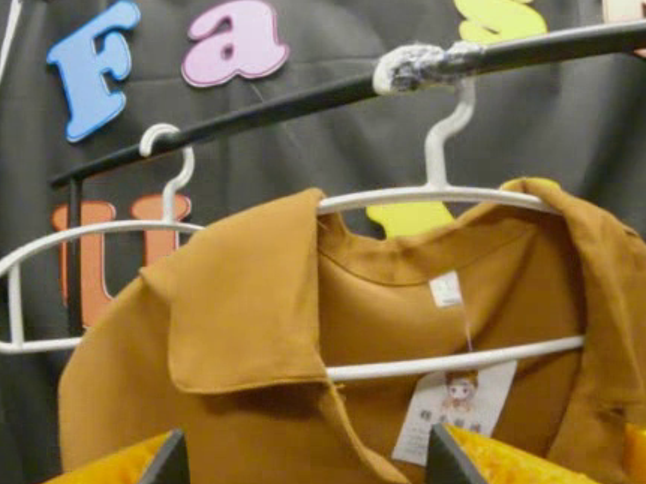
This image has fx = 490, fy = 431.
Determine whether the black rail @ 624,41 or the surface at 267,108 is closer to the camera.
The black rail @ 624,41
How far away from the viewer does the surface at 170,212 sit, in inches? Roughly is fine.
15 in
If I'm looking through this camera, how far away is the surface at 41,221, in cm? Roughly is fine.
84 cm
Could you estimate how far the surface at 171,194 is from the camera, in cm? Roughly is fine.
37 cm
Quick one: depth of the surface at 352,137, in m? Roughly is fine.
0.82 m
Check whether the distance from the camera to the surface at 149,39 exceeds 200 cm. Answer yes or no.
No
